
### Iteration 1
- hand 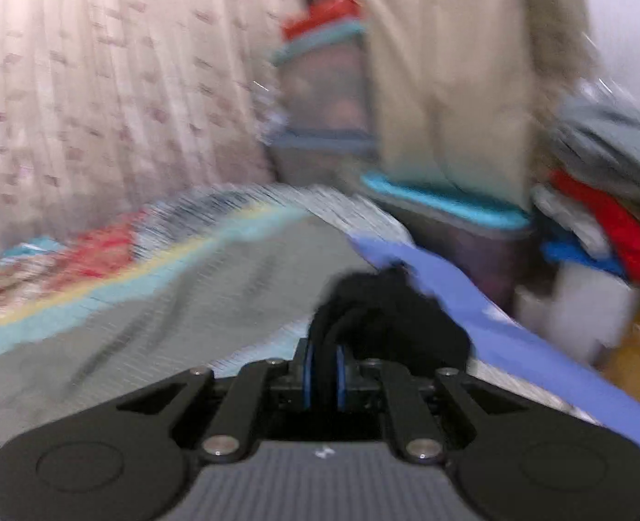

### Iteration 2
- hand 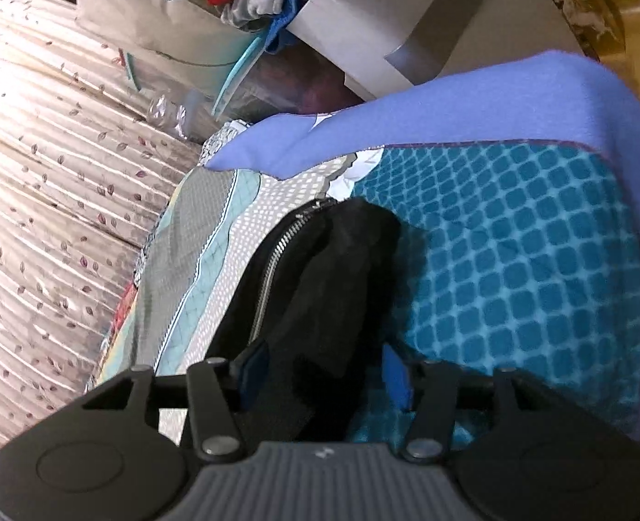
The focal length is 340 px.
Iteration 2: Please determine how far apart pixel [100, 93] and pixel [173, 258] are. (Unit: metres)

Roughly 0.954 metres.

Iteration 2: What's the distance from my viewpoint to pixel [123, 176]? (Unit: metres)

Roughly 1.129 metres.

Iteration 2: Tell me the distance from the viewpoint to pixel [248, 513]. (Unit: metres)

Roughly 0.040 metres.

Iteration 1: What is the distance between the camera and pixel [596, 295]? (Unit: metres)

Roughly 0.328 metres.

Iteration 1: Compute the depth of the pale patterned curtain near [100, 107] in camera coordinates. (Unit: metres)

Roughly 0.857 metres.

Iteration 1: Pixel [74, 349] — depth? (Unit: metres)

Roughly 0.400 metres.

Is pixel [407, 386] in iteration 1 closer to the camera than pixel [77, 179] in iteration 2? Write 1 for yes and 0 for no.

1

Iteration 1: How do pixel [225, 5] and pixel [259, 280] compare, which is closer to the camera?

Pixel [259, 280].

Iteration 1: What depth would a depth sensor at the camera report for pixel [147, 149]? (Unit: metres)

Roughly 0.998 metres.

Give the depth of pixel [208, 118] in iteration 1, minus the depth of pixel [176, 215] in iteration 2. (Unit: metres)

0.451 metres.

